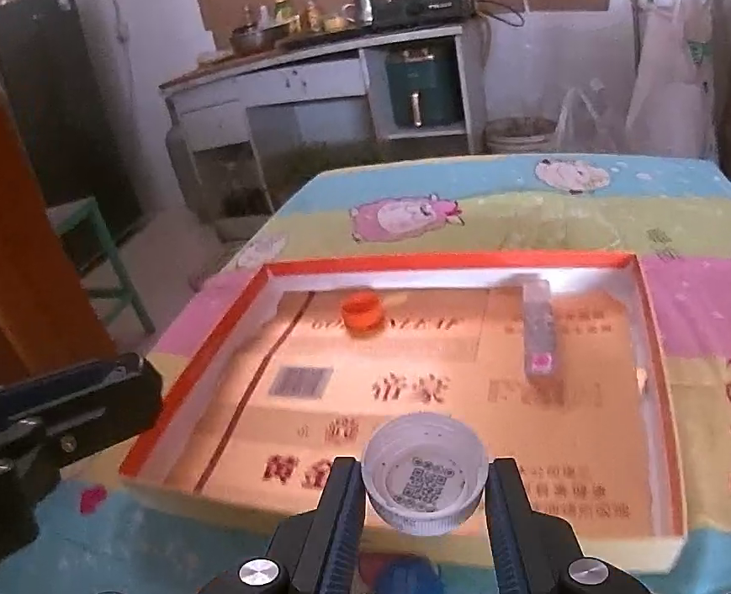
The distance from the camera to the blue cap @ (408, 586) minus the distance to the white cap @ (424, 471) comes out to 81 mm.
